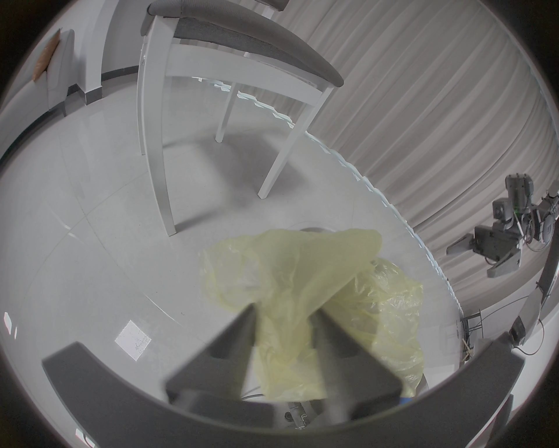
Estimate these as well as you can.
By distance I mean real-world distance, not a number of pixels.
Can you estimate how far point <345, 207> is from point <246, 129>? Tell me briefly. Answer: Looks like 748 mm.
I'm trying to figure out how much farther back point <246, 129> is than point <253, 200>. Any idea? Tell me briefly. Answer: Approximately 271 mm.
Is it point <211, 234> or point <345, 207> that's farther from the camera? Answer in a sentence. Answer: Point <345, 207> lies farther out.
